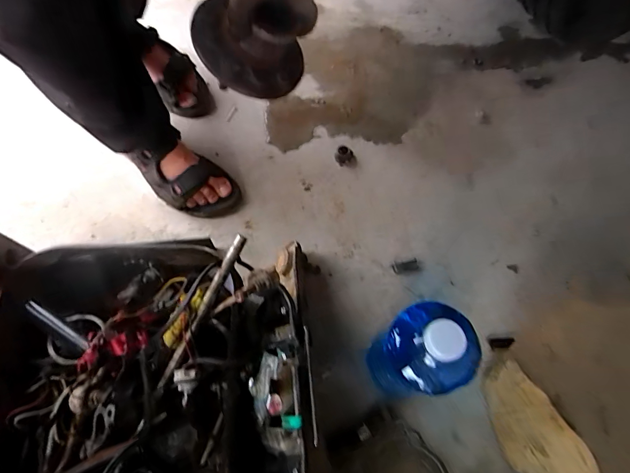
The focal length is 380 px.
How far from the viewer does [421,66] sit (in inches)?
34.62

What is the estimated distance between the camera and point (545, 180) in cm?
78.5

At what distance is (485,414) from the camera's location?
0.59m

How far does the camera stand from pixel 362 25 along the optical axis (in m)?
0.90

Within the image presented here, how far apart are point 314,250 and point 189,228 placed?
227 mm

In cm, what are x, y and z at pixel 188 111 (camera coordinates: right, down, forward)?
(-26.1, -25.8, 78.8)

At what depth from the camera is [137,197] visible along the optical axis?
0.71m

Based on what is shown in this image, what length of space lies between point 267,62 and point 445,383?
17.74 inches

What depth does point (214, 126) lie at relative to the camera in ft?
2.57

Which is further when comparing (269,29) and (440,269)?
(440,269)

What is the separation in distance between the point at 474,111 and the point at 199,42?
60.5 centimetres

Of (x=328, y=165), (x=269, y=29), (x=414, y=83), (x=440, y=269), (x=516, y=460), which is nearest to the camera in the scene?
(x=269, y=29)

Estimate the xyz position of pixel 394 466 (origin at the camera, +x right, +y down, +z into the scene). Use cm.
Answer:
(11.6, 33.7, 55.9)

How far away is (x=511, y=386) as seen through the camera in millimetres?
516

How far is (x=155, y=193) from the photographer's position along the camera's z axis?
695mm

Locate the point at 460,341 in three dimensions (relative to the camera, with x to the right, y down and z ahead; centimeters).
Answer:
(14.8, 10.6, 38.6)

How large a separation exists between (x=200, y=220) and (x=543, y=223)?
0.67 meters

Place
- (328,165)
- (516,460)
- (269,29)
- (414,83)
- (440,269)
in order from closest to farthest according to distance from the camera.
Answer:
(269,29) → (516,460) → (440,269) → (328,165) → (414,83)

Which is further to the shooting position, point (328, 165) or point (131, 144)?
point (328, 165)

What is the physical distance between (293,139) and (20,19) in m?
0.48

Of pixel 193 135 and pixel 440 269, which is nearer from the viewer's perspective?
pixel 440 269

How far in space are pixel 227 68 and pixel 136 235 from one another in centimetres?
35.2

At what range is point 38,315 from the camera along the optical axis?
493 millimetres
